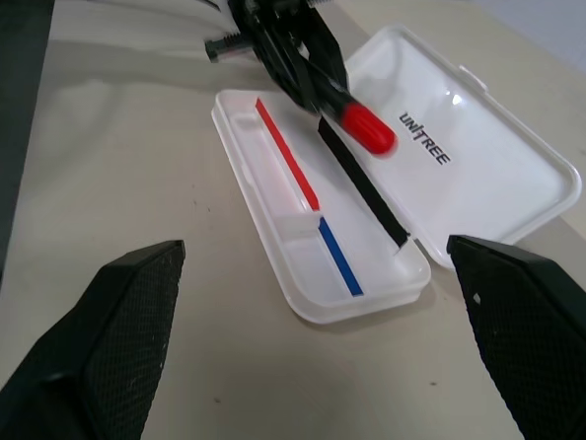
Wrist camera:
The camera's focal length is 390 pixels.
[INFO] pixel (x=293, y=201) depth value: 10.3 in
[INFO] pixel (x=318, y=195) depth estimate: 10.7 in
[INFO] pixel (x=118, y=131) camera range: 10.9 in
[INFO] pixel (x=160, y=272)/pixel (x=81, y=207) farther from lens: pixel (x=81, y=207)
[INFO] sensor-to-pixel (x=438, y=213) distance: 9.8 in
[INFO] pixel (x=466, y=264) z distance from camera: 3.8 in
